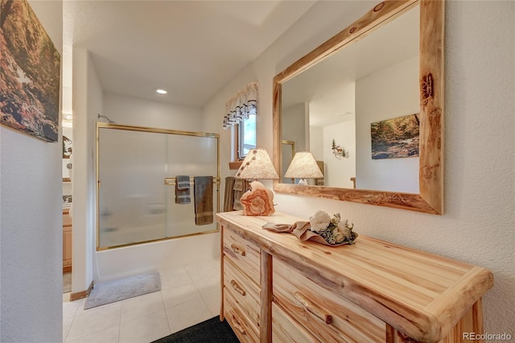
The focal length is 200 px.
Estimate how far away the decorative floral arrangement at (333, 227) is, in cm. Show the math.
Opposite edges: (314, 213), (354, 243)
Physical size ≈ 22.5 cm
Size in the image = √((354 - 314)² + (243 - 213)²) = 50 px
Depth = focal length × physical size / size in the image = 200 × 22.5 / 50 = 90.0 cm
